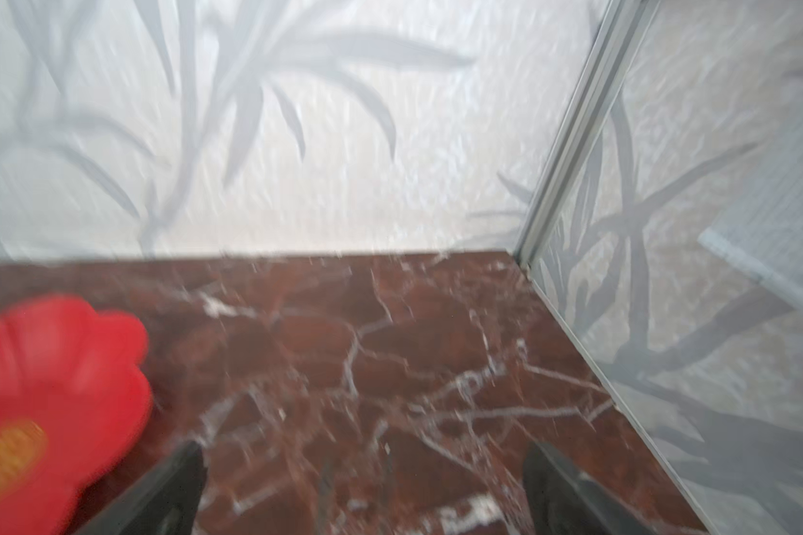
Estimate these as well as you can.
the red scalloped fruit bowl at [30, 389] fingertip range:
15.4 in
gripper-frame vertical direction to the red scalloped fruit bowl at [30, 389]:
down
